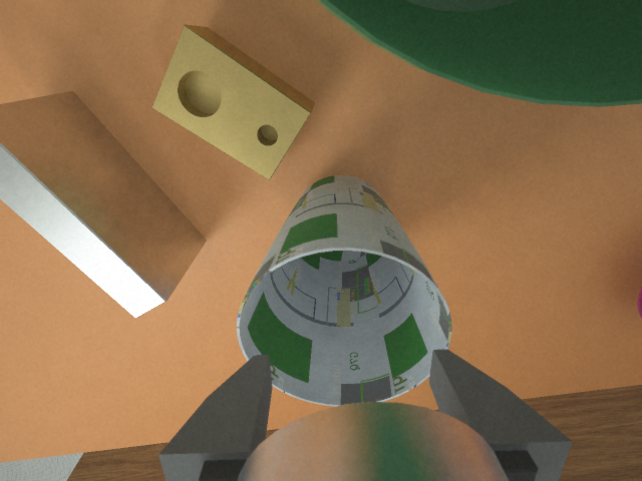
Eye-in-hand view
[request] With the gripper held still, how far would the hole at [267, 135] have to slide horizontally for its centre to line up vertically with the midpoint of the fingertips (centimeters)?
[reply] 8.1
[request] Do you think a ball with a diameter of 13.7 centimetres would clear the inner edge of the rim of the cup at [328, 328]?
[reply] No.
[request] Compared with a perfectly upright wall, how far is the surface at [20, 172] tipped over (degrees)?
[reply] 89
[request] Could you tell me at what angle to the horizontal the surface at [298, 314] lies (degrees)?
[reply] 84
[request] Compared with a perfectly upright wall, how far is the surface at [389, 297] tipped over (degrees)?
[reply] 7
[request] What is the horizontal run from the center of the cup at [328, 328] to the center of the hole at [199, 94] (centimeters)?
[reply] 12.2
